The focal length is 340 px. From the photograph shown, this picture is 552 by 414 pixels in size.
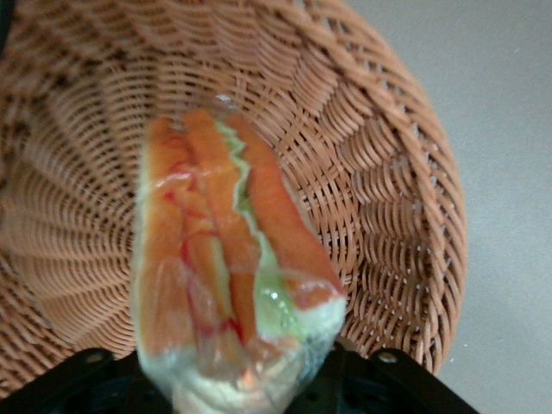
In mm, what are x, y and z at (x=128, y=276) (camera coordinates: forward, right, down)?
(197, -89, 39)

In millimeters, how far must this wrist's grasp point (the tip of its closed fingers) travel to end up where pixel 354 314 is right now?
67

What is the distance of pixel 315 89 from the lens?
150 mm

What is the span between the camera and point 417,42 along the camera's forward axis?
6.68 inches

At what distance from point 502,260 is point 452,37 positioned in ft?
0.43

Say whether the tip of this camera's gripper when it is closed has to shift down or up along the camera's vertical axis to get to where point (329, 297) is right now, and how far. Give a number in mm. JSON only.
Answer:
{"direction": "up", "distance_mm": 27}

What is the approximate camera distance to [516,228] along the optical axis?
194mm

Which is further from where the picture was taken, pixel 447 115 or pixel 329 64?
pixel 447 115

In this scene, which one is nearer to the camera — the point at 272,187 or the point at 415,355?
the point at 272,187

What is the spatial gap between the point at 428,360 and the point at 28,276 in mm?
234

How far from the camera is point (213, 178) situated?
0.12 m

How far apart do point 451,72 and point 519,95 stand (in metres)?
0.04

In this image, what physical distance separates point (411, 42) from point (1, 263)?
10.64 inches

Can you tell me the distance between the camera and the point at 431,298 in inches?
5.74

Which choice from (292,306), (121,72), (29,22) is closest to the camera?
(292,306)

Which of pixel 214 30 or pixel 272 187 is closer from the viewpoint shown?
pixel 272 187

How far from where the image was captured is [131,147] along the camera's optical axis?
177mm

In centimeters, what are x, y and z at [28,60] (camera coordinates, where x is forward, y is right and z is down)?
(16.0, -12.0, -7.2)

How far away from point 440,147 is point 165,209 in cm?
10.4

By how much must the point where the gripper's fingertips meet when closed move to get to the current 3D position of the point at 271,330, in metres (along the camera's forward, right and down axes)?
(-0.073, 0.010, -0.020)

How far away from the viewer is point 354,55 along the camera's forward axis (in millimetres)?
121

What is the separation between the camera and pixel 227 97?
17.0 cm

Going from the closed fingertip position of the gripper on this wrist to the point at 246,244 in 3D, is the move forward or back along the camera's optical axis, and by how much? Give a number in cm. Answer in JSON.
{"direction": "back", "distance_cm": 6.0}

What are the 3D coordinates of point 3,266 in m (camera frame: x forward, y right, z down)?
(0.207, -0.171, 0.034)

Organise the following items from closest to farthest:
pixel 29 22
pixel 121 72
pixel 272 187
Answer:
1. pixel 272 187
2. pixel 29 22
3. pixel 121 72

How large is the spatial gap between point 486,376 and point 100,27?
0.30 m

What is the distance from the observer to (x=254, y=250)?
0.10 meters
